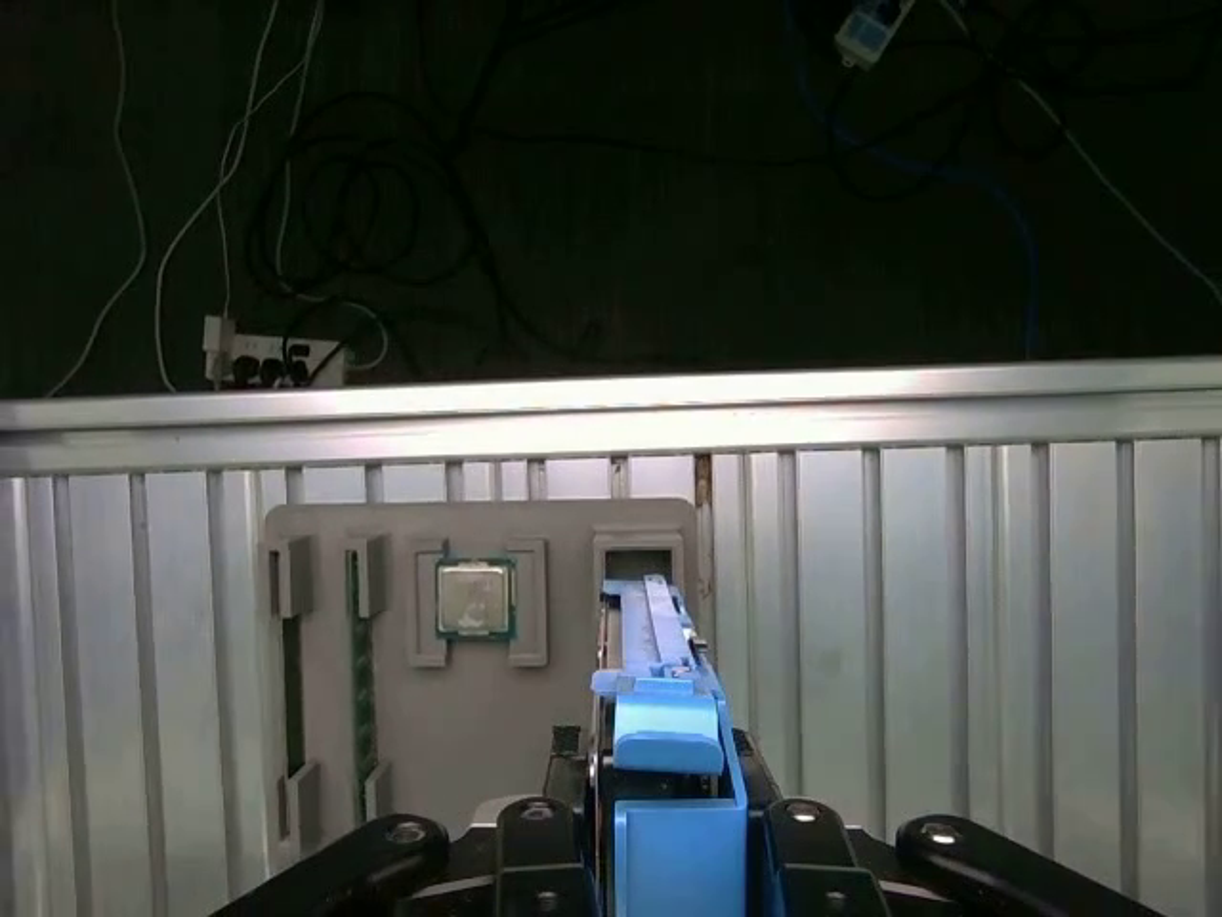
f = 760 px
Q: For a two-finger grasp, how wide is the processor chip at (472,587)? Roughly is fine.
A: From the image, the width of the processor chip at (472,587) is estimated at 0.03 metres.
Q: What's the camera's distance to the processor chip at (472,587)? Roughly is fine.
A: From the lens, the processor chip at (472,587) is about 0.35 metres away.
